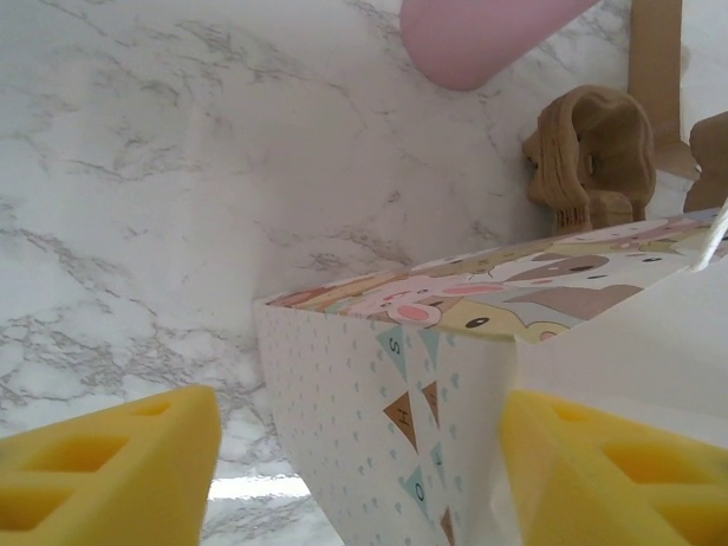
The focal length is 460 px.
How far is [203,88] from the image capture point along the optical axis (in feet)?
1.074

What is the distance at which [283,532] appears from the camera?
33.0 cm

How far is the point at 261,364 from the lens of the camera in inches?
12.98

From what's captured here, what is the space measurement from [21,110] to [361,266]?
0.817ft

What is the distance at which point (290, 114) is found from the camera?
1.154 ft

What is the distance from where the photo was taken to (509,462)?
0.301 feet

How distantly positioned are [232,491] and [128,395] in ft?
0.320

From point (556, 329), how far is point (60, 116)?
1.075ft

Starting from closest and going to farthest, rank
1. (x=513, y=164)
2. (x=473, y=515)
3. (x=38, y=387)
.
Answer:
1. (x=473, y=515)
2. (x=38, y=387)
3. (x=513, y=164)

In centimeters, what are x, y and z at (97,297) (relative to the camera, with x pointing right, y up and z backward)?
(-17.3, -1.6, -29.4)

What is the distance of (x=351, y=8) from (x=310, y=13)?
3.8cm

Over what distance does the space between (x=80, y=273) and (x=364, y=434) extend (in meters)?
0.233

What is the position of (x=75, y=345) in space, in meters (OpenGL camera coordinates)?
(-0.183, -0.046, -0.287)

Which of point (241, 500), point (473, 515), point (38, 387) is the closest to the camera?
point (473, 515)

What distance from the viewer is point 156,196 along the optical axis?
31.1 cm

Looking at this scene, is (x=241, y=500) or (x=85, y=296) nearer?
(x=85, y=296)

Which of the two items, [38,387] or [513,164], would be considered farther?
[513,164]

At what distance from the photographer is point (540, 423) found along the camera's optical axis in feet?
0.251

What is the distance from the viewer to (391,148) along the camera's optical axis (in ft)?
1.261

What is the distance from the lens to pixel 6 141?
27.9 cm

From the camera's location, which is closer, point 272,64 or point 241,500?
point 241,500

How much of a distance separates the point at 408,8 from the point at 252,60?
0.142 m

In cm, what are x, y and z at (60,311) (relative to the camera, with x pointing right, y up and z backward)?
(-19.1, -2.4, -28.5)
